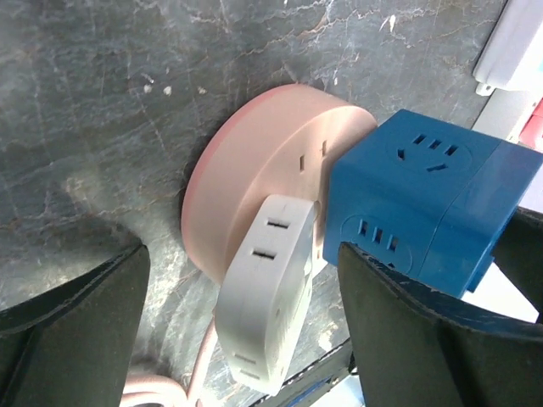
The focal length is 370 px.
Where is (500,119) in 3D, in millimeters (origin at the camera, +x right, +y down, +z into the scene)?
(202, -74, 339)

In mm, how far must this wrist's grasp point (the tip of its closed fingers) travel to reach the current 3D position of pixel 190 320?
74

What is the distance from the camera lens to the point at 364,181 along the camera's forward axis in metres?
0.139

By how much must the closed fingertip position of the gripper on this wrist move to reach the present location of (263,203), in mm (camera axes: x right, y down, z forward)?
(10, -19, -23)

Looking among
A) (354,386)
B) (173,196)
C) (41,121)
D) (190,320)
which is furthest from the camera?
(354,386)

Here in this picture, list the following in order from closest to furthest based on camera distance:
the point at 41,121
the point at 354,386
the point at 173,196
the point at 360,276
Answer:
the point at 41,121 < the point at 360,276 < the point at 173,196 < the point at 354,386

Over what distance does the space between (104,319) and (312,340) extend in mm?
298

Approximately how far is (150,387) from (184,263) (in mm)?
62

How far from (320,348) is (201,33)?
0.358 metres

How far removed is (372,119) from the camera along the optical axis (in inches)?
6.28

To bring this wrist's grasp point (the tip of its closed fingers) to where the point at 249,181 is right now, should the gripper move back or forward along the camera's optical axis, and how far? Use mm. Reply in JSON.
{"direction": "back", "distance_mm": 24}

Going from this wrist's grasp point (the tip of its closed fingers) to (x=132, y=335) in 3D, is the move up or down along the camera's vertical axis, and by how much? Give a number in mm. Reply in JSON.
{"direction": "down", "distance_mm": 26}

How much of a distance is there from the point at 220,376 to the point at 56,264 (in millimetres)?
178

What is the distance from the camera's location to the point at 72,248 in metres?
0.124

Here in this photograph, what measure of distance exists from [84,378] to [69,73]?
0.079m

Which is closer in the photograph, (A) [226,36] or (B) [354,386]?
(A) [226,36]

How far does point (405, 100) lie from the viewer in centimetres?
23.5

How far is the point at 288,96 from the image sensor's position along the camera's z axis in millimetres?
142

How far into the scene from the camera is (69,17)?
8.9 centimetres

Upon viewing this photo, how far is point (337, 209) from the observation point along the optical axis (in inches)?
6.03

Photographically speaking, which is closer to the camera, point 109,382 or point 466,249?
point 109,382

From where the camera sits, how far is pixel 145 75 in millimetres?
111

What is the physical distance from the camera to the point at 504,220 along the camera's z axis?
120 mm

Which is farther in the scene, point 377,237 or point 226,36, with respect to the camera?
point 377,237

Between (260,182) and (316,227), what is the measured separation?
1.71 inches

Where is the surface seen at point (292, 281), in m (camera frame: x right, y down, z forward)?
(0.007, 0.026, 0.122)

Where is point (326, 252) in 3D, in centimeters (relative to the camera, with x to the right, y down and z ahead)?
(2.5, 2.3, 17.2)
